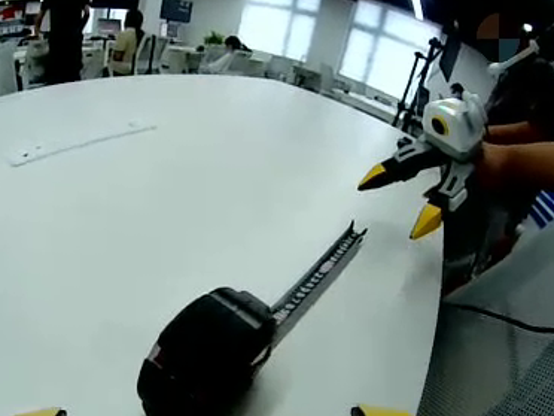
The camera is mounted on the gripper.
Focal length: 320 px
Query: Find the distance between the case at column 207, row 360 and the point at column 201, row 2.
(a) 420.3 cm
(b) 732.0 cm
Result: (b)
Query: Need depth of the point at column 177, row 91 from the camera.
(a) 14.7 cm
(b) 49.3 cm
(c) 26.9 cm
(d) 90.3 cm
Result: (d)
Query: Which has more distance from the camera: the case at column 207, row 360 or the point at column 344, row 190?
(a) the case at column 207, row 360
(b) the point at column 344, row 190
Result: (b)
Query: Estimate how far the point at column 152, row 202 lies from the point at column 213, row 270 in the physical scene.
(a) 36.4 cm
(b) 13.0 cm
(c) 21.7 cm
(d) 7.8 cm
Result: (b)
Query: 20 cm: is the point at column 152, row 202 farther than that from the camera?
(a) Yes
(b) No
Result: (a)
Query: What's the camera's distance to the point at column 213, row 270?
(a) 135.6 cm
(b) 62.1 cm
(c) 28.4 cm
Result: (c)
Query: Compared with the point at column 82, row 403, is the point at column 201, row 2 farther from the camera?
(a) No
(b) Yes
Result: (b)
